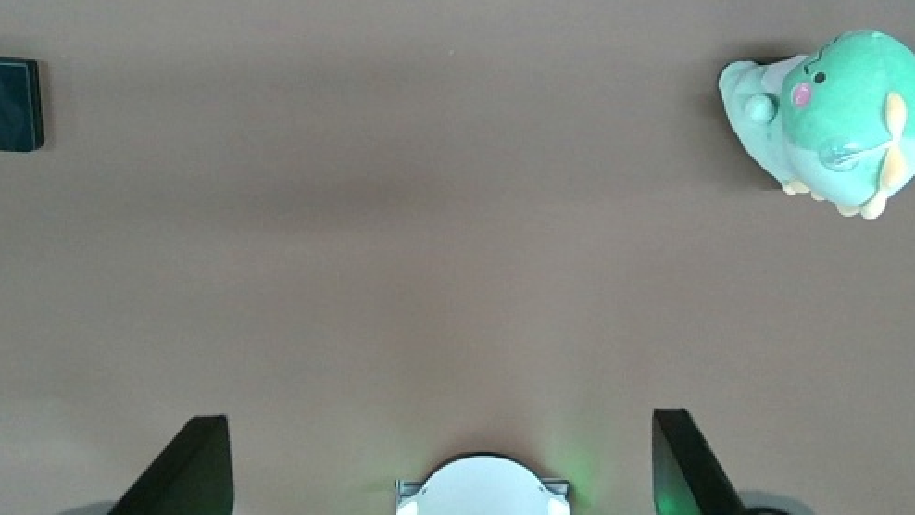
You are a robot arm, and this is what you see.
In the tool frame, the green plush dinosaur is offset from the fingertips by 25.2 centimetres to the right, 5.2 centimetres up and 32.7 centimetres forward.
